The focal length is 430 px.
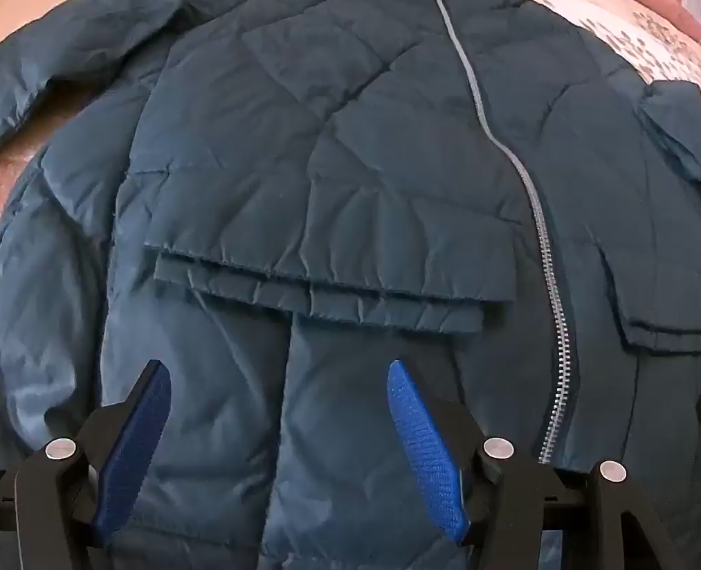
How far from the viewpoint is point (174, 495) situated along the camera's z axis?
135 millimetres

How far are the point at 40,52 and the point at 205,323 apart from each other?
23.3 cm

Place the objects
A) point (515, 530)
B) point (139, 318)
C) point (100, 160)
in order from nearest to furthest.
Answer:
point (515, 530)
point (139, 318)
point (100, 160)

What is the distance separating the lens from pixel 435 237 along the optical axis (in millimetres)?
165

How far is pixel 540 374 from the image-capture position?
16.4 cm

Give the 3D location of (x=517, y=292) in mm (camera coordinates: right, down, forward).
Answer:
(71, 4, 169)

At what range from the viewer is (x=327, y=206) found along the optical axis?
164 millimetres

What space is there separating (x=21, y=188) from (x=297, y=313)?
0.158m

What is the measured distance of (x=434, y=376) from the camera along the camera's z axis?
0.516 ft

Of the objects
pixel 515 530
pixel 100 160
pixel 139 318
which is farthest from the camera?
pixel 100 160

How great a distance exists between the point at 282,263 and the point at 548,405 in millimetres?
127

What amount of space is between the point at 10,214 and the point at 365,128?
7.32 inches

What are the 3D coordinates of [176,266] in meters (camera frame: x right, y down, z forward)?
(-0.062, -0.006, 0.142)

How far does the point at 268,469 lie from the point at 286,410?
0.079 ft

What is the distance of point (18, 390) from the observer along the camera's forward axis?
0.130m

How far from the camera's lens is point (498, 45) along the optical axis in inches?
13.28

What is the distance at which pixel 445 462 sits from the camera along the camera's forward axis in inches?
3.14

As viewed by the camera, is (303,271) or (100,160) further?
(100,160)

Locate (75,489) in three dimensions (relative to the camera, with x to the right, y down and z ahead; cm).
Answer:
(-4.8, 3.9, 5.9)

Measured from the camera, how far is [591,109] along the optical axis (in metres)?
0.302

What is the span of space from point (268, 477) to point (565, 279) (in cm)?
15.8

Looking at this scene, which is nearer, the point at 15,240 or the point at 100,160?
the point at 15,240
